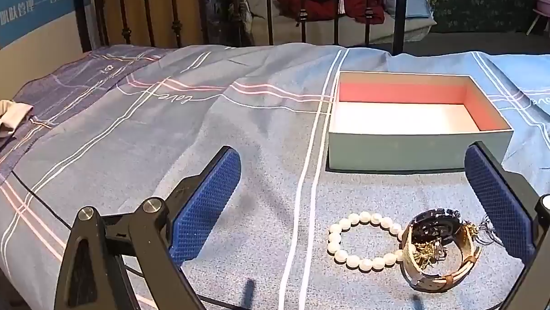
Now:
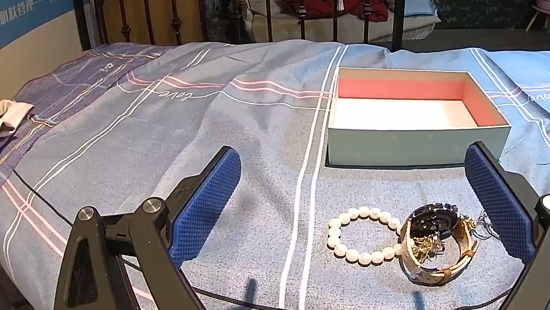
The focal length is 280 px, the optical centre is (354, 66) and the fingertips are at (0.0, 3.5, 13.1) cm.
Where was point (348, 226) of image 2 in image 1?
[348, 232]
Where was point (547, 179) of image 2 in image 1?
out of view
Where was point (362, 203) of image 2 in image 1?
[363, 208]
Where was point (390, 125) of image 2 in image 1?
[392, 129]
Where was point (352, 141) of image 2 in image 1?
[353, 145]
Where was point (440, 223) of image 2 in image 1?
[442, 229]
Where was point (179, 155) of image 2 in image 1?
[178, 158]
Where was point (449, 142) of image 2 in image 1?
[451, 147]
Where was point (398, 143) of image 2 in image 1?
[399, 148]
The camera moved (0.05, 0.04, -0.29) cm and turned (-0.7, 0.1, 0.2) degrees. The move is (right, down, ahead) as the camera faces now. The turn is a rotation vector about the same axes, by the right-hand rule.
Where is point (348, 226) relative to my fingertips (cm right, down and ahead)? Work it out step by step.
In image 1: (348, 232)
Lens distortion: too large to triangulate
Depth ≈ 20.1 cm
Right of the camera ≈ -0.5 cm
Down from the camera ≈ 13.0 cm
Offset = (right, down, depth) − fingertips = (-0.5, 13.0, 20.1) − (0.0, 3.5, 13.1) = (-0.5, 9.5, 7.0) cm
If I closed now, would that point be between the fingertips? no
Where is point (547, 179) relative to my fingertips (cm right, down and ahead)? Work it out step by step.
In image 1: out of view, so can't triangulate
Depth ≈ 22.7 cm
Right of the camera ≈ 20.6 cm
Down from the camera ≈ 12.0 cm
Offset = (right, down, depth) − fingertips = (20.6, 12.0, 22.7) − (0.0, 3.5, 13.1) = (20.6, 8.5, 9.6) cm
If I closed now, would that point be between the fingertips? no
